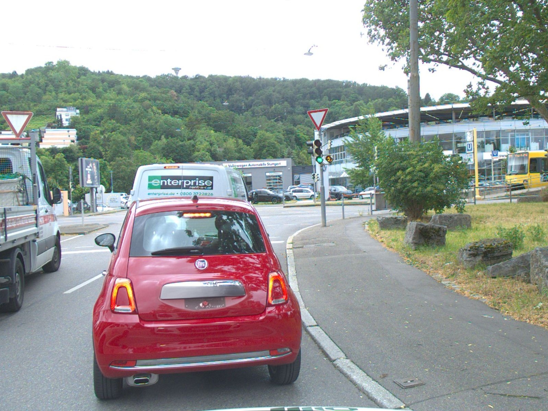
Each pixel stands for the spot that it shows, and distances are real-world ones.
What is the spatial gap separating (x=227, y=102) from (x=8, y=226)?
137 feet

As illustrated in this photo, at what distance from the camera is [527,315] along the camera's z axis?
6.11m

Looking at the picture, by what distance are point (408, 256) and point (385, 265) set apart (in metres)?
0.89

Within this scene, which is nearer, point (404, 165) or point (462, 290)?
point (462, 290)

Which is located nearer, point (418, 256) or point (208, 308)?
point (208, 308)

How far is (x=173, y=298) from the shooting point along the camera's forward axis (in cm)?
400

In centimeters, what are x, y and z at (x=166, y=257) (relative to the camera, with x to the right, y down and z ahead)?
(-80, 37, 417)

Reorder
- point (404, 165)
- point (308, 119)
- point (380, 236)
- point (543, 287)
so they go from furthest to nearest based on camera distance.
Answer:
point (308, 119) > point (404, 165) > point (380, 236) > point (543, 287)

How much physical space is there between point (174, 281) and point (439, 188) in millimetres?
14657

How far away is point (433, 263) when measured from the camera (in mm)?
9736

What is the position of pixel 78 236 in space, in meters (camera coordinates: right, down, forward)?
(-6.84, 1.02, 19.48)

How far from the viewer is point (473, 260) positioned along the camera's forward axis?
890 centimetres

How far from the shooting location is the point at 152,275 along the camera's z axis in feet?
13.3

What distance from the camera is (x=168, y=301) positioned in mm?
3992

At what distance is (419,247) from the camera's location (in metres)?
11.0

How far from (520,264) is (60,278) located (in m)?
7.85

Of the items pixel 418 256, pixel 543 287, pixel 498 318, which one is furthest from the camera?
pixel 418 256

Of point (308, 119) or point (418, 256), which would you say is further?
point (308, 119)

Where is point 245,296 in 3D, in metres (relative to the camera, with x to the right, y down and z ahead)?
(-0.21, 0.63, 4.03)

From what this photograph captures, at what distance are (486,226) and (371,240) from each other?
354cm

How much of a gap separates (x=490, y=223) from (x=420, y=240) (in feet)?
22.4

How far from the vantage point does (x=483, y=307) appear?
672 centimetres

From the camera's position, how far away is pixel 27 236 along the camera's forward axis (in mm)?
7752
